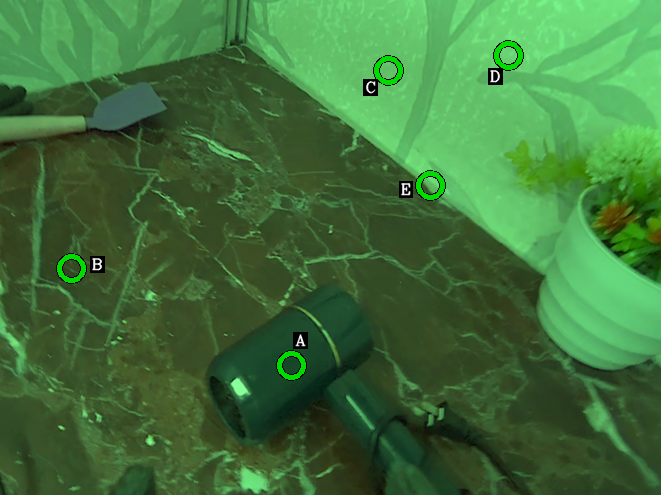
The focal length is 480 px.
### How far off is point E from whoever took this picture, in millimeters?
roughly 624 millimeters

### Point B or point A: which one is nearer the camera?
point A

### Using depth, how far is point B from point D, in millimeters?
roughly 487 millimeters

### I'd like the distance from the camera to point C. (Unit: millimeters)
roughly 638 millimeters

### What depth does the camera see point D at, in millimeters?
roughly 524 millimeters

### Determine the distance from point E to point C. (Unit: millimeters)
roughly 155 millimeters

